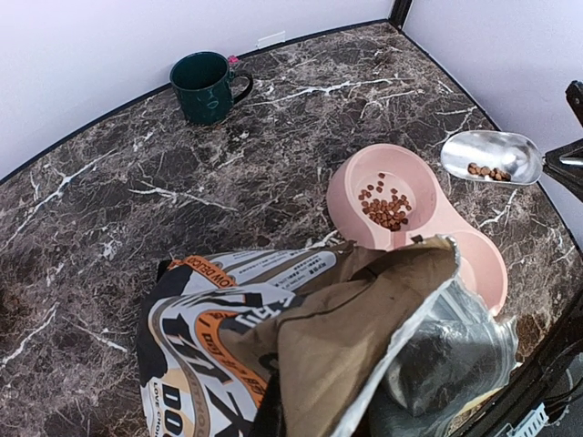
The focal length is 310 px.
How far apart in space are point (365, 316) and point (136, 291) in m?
0.364

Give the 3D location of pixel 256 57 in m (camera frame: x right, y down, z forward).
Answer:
(-0.052, -0.306, 0.537)

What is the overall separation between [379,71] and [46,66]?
0.591m

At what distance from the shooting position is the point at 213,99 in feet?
1.382

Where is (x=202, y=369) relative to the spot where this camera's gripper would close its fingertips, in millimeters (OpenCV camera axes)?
(-46, 25, 57)

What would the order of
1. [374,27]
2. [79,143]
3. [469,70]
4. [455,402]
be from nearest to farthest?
[455,402]
[79,143]
[469,70]
[374,27]

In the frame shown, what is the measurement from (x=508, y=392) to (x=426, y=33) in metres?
0.753

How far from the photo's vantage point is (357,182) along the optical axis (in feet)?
1.395

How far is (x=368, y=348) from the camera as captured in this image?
0.254 ft

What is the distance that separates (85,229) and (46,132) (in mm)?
233

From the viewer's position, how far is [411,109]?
0.505 metres

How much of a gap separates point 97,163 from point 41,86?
6.77 inches

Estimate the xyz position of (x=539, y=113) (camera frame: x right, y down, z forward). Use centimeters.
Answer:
(50.4, -20.9, 44.7)

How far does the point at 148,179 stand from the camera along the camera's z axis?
43.4cm

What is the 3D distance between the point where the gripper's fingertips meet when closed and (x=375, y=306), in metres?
0.038

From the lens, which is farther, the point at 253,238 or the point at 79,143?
the point at 79,143

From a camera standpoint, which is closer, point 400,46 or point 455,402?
point 455,402

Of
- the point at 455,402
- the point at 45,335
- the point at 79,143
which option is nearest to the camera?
the point at 455,402

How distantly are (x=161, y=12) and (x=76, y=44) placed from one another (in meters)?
0.145

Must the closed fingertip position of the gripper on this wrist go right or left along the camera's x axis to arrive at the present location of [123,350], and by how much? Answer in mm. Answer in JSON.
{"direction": "left", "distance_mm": 209}

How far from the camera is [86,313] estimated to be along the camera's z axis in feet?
1.170

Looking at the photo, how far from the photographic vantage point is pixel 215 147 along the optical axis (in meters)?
0.458

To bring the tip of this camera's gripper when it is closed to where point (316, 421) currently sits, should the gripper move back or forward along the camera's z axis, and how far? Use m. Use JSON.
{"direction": "back", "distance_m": 0.029}

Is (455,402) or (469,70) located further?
(469,70)

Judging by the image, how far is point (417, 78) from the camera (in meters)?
0.538

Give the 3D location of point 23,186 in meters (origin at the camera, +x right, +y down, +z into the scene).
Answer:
(-0.468, -0.060, 0.424)

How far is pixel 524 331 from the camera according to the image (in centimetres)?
36.2
